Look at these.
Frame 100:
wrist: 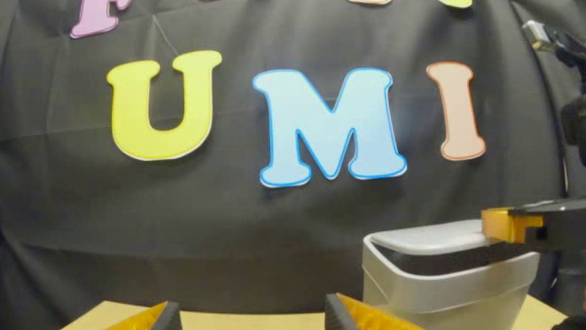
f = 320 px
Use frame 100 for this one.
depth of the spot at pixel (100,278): 79.2 centimeters
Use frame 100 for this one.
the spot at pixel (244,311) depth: 80.8 centimeters
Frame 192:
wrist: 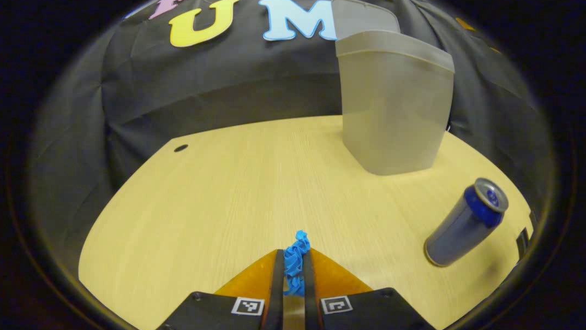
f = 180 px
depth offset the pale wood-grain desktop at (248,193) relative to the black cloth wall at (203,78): -28.3 centimeters
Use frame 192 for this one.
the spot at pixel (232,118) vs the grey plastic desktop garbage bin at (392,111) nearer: the grey plastic desktop garbage bin at (392,111)
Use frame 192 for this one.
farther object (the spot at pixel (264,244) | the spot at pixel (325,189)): the spot at pixel (325,189)
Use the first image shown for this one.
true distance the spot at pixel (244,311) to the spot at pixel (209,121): 63.0 centimeters
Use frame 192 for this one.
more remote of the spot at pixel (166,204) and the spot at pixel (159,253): the spot at pixel (166,204)
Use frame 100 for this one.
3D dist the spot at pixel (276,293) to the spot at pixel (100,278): 56.3 centimeters
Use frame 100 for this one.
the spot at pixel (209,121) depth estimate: 84.4 centimeters
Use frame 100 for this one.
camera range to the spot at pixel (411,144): 87.5 centimeters
